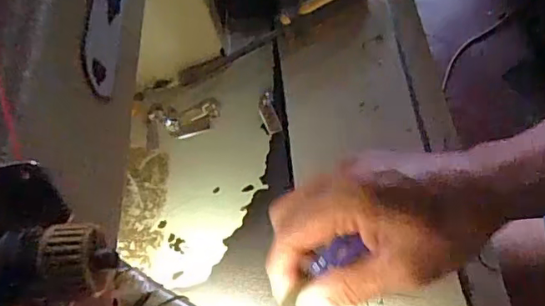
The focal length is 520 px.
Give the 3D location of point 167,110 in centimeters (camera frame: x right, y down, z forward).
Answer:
(-7.5, -3.1, 38.9)

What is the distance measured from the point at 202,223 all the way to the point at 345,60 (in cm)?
16.4

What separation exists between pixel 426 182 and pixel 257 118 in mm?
164

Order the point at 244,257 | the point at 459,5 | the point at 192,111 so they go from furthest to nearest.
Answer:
the point at 459,5
the point at 192,111
the point at 244,257

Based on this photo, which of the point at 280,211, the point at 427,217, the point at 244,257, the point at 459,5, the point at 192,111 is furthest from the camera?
the point at 459,5

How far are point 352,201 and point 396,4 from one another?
9.49 inches

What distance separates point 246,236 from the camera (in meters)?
0.33

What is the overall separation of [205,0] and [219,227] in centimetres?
15.4

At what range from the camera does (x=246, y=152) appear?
0.36m

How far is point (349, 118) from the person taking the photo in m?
0.37

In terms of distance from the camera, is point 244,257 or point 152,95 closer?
point 244,257

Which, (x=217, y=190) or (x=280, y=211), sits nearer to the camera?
(x=280, y=211)

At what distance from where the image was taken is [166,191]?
0.35 metres

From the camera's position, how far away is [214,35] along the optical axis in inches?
15.05

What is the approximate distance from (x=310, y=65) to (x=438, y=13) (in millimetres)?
1214

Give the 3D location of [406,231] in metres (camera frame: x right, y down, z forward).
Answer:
(0.064, 0.037, 0.239)

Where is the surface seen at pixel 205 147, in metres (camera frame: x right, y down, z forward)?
(-0.046, -0.004, 0.372)

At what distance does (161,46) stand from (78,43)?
224 millimetres

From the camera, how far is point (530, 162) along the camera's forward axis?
0.844 ft

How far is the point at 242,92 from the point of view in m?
0.39

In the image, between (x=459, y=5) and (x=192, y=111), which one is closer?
(x=192, y=111)

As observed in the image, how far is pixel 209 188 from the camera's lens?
35.2 centimetres

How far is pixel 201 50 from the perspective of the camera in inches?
15.34
